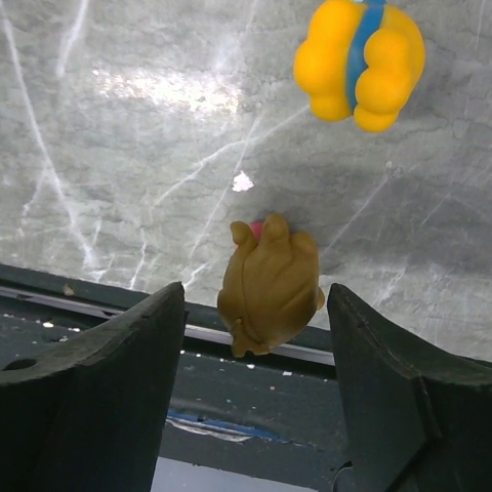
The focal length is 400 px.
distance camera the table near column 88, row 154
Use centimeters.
Looks like 17.1 centimeters.
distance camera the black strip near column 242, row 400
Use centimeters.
Looks like 24.4 centimeters.
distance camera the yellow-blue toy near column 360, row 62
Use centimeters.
Looks like 9.2 centimeters.
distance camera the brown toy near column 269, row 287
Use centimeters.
Looks like 14.1 centimeters.
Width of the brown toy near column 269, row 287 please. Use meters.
Around 0.037 meters, I'd say.
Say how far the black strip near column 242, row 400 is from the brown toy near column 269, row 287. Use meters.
About 0.131 meters apart.
